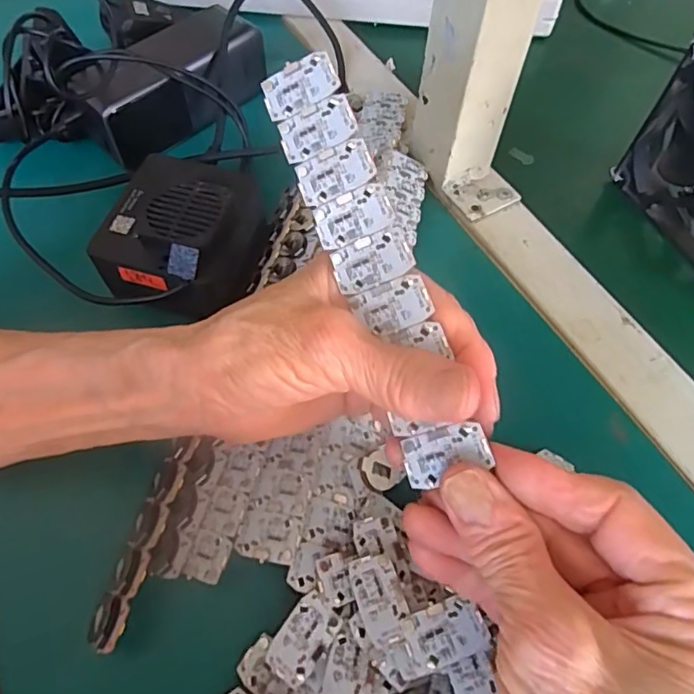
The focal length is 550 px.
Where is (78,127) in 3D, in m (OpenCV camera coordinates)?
(-0.175, -0.143, 0.334)

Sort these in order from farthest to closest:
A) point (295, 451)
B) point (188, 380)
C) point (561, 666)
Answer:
point (295, 451), point (188, 380), point (561, 666)

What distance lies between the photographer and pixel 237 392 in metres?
0.196

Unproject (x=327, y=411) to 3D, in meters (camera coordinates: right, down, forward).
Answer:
(-0.009, 0.025, 0.236)

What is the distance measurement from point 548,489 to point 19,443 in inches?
8.05

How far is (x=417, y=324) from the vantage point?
0.651 feet

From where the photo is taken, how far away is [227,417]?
0.686 feet

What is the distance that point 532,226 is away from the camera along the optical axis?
34.1 centimetres

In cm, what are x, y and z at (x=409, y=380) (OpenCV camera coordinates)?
(2.0, 0.9, 18.3)

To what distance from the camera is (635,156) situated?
34.3cm

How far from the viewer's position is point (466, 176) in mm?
351

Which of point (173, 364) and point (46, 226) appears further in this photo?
point (46, 226)

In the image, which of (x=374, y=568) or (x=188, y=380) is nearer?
(x=188, y=380)

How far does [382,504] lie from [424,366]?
9.6 centimetres

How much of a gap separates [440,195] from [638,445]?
0.180 metres

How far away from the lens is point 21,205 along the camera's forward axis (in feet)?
1.028

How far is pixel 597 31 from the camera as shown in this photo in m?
0.453

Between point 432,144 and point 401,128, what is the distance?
4.4 centimetres

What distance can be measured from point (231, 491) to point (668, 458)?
206 mm

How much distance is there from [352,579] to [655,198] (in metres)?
0.291

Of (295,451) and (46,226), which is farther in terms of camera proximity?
(46,226)

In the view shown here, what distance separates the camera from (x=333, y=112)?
19.4cm

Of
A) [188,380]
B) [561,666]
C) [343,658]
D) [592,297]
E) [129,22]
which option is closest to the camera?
[561,666]
